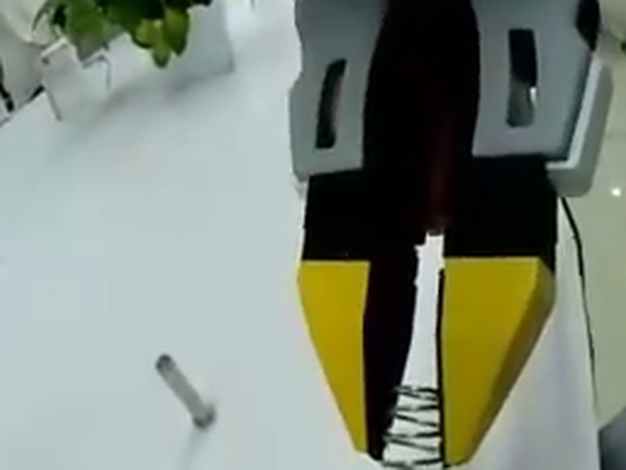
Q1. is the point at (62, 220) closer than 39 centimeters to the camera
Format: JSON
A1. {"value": false}

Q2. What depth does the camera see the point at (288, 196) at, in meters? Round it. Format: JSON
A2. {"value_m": 0.47}

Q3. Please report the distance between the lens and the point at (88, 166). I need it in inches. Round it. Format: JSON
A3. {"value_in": 27}

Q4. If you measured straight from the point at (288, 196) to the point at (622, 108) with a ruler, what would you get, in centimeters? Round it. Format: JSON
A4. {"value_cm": 222}

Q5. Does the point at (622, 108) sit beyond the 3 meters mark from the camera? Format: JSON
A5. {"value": false}

